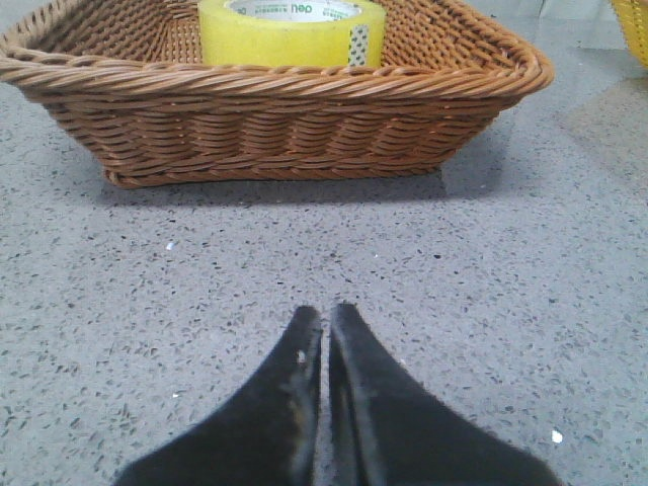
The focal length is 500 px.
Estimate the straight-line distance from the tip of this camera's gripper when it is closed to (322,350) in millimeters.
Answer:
41

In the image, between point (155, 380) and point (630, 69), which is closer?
point (155, 380)

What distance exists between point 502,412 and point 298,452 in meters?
0.118

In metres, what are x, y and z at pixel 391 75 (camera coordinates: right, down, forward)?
(0.027, -0.060, 0.205)

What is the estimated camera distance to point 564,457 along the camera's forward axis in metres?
0.144

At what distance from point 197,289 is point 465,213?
0.434ft

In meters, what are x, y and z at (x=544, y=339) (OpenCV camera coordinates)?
(0.078, 0.042, 0.179)

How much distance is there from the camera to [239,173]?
0.246m

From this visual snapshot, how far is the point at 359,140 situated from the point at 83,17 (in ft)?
0.578

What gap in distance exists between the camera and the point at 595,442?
0.148 metres

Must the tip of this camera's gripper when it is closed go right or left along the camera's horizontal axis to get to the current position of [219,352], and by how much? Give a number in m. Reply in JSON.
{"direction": "left", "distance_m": 0.035}

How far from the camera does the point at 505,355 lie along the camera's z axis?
0.566ft

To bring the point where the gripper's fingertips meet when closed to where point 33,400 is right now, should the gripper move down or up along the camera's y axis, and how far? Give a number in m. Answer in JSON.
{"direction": "down", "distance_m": 0.019}

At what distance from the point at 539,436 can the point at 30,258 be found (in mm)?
192

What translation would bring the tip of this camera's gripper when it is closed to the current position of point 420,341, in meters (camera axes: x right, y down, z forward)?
(0.034, 0.009, 0.059)

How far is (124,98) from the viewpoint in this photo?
190 mm

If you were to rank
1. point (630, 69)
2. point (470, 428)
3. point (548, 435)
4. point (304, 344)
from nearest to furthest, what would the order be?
point (470, 428), point (304, 344), point (548, 435), point (630, 69)

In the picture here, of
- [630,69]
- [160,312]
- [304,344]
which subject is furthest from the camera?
[630,69]

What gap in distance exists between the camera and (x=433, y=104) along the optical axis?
0.696 ft

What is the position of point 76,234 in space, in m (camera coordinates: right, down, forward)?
(-0.105, 0.005, 0.213)

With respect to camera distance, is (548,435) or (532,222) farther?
(532,222)

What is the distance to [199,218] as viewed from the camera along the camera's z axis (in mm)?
228

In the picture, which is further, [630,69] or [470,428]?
[630,69]

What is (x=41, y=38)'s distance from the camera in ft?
0.737

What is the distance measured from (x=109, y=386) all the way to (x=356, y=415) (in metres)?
0.114

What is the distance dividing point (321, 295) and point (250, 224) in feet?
0.180

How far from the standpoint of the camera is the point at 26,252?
20.2 cm
